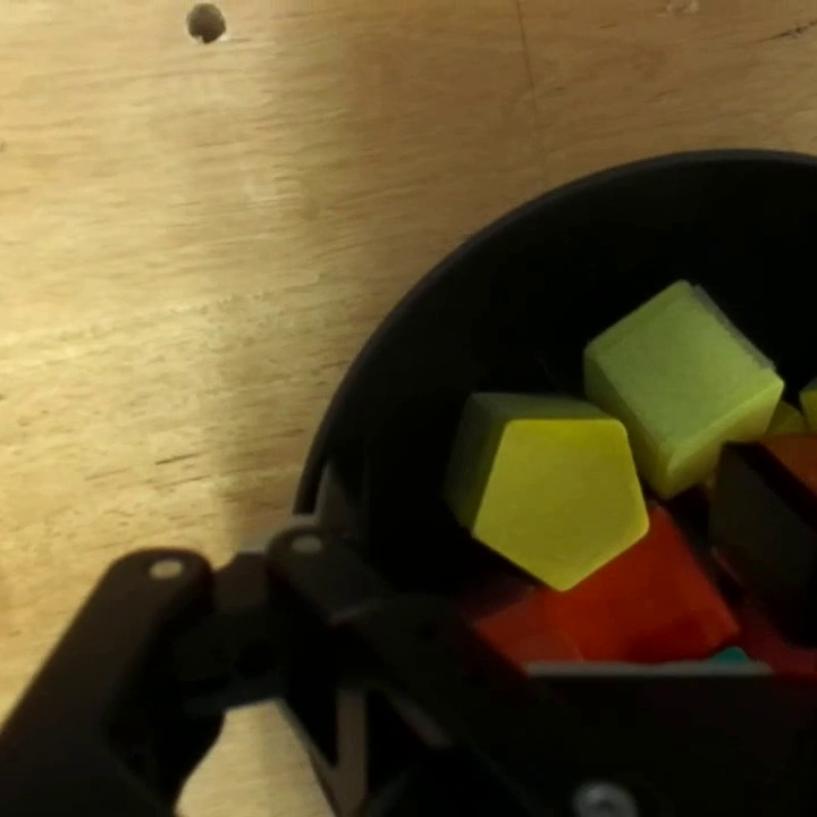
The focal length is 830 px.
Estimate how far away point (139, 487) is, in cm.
21.7
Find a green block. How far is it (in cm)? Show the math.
Position in the image: (684, 381)
Opposite edges: (625, 426), (746, 339)
Apparent span = √((746 - 625)² + (426 - 339)²) = 149 px
Physical span ≈ 3.0 cm
Distance = focal length × physical span / apparent span = 830 × 3.0 / 149 = 16.7 cm
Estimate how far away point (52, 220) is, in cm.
21.3
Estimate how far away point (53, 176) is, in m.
0.213
